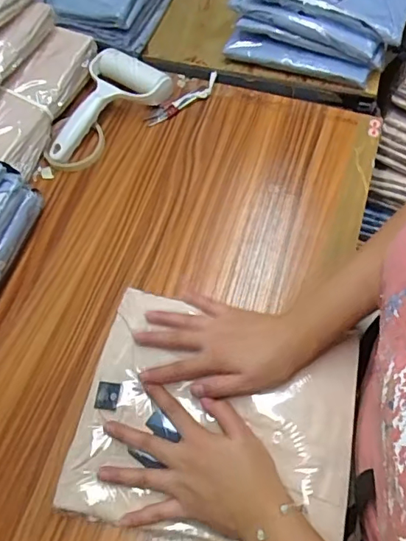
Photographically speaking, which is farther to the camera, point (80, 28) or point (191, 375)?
point (80, 28)

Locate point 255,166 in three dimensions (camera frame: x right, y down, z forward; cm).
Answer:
(6.9, -13.8, 63.9)

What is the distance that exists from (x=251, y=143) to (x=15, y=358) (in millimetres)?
390

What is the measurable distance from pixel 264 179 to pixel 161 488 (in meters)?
0.371

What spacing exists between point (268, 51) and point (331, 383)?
1.539 ft

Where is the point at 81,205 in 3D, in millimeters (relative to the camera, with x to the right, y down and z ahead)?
(-155, -84, 634)

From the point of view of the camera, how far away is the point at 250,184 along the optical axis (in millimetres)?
628

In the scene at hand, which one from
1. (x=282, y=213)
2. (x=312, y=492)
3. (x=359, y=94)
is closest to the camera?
(x=312, y=492)

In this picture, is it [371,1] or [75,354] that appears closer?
[75,354]

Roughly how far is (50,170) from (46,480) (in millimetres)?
369

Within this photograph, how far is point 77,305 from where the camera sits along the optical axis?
0.573 metres

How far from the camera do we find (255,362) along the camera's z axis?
0.462 m

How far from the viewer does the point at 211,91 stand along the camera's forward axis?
2.268 ft

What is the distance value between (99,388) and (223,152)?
1.098 ft

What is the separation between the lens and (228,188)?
24.67 inches

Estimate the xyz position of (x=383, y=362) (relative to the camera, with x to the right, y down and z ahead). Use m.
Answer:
(0.105, 0.053, 0.288)

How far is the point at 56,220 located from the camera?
2.050ft

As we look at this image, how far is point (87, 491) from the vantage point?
0.471m

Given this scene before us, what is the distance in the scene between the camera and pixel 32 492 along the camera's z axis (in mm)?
489

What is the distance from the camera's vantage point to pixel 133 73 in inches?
27.10

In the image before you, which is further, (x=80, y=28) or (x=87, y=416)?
(x=80, y=28)

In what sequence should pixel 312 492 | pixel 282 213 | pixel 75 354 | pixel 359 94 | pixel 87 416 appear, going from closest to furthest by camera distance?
pixel 312 492
pixel 87 416
pixel 75 354
pixel 282 213
pixel 359 94

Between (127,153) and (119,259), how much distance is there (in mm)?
162
